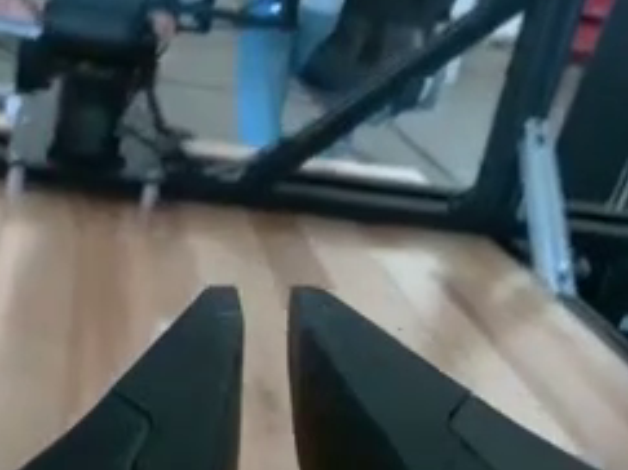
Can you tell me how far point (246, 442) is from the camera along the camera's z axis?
40.8 centimetres

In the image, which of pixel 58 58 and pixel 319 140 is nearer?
pixel 58 58

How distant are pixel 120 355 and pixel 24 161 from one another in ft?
0.837

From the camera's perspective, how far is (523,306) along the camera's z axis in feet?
2.106

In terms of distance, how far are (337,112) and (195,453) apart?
2.121 feet

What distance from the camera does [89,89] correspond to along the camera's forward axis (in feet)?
2.105

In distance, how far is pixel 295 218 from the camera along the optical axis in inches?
28.04

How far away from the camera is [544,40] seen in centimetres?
70.7

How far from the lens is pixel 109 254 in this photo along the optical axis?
565 millimetres

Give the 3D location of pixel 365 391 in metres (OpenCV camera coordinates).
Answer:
(0.004, 0.014, 0.078)

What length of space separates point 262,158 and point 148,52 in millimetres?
136

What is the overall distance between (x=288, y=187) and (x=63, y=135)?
0.636 ft

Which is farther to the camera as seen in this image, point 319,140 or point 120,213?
point 319,140

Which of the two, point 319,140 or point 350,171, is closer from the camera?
point 319,140

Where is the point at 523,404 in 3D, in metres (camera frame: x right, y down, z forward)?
(0.118, 0.096, 0.509)

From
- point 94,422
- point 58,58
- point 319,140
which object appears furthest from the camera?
point 319,140

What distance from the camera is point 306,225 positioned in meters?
0.699

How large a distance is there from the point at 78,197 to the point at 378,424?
1.993 feet

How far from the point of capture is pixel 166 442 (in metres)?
0.065

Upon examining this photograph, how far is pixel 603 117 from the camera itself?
147.58 inches

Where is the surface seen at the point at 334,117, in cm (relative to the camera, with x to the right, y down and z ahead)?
(1.5, -9.8, 69.9)

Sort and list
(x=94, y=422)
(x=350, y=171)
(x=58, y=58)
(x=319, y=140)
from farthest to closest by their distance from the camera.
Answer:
(x=350, y=171) > (x=319, y=140) > (x=58, y=58) > (x=94, y=422)
